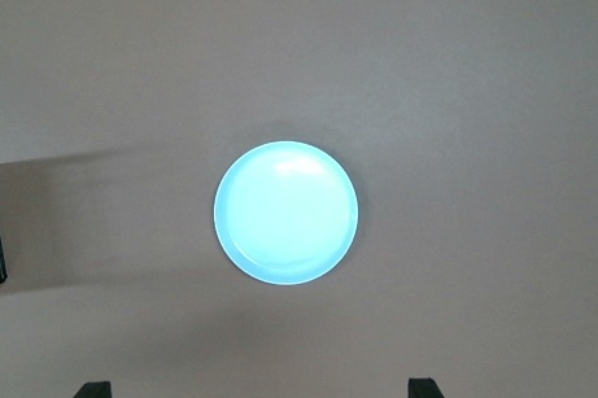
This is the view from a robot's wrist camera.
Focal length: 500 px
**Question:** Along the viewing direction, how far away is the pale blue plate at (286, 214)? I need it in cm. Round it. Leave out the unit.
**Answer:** 66

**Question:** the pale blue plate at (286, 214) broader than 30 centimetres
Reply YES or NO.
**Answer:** NO

